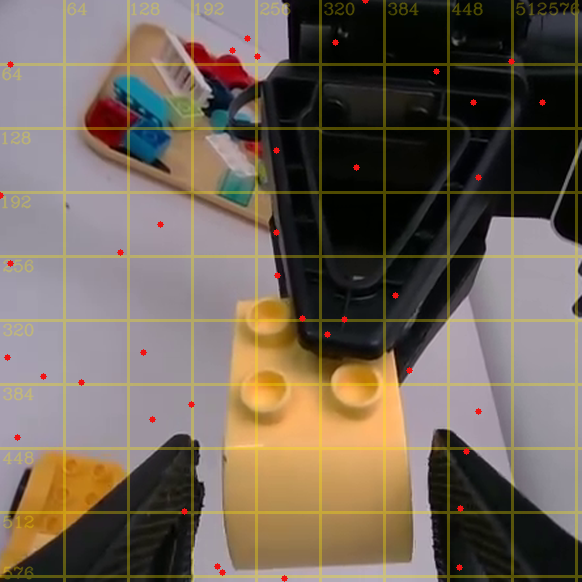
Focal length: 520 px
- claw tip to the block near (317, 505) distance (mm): 10
